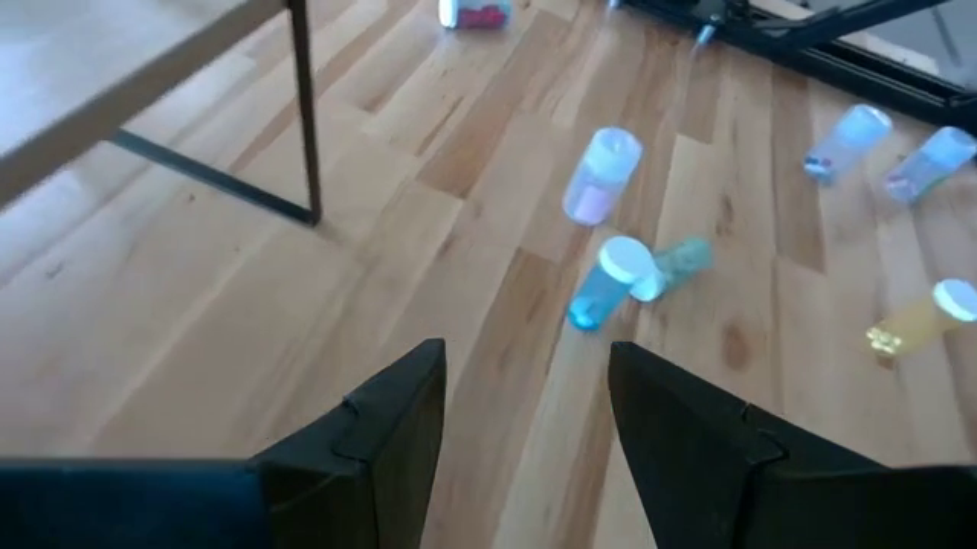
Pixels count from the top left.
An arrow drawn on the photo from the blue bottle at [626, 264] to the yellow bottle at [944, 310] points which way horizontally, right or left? right
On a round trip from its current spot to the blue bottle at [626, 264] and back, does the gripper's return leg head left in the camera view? yes
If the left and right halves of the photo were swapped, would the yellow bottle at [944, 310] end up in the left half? yes
